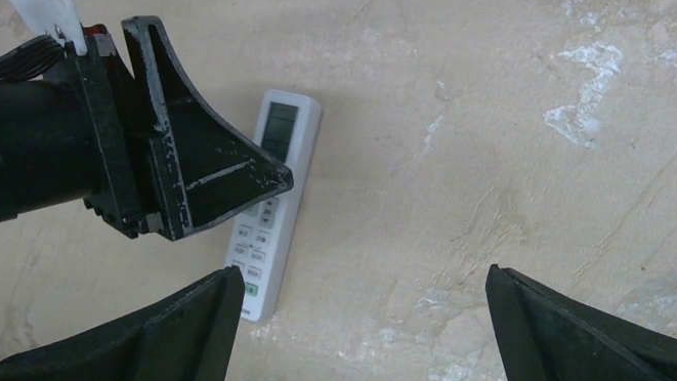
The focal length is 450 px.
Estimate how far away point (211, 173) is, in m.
0.229
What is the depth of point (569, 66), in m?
0.255
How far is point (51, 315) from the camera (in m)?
0.367
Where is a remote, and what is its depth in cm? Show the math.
Position in the image: (288, 121)
Edge pixels: (242, 315), (295, 94)
Span in the image = sqrt((295 - 242)^2 + (315 - 94)^2) = 227 px
Physical span: about 14.8 cm
Distance = focal length * physical span / span in the image = 450 * 14.8 / 227 = 29.3 cm
